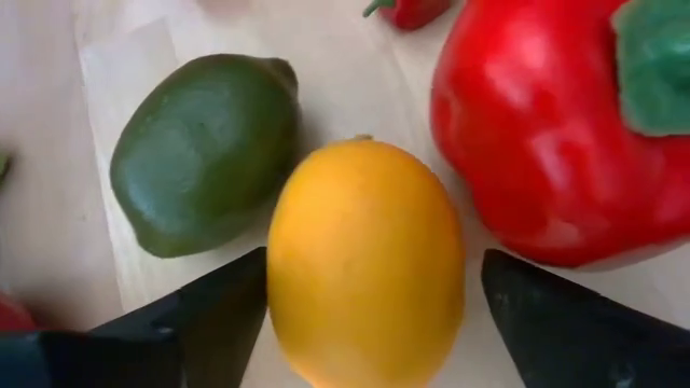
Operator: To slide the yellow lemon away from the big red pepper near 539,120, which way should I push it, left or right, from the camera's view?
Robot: left
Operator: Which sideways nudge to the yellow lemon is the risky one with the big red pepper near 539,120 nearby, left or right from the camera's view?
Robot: right
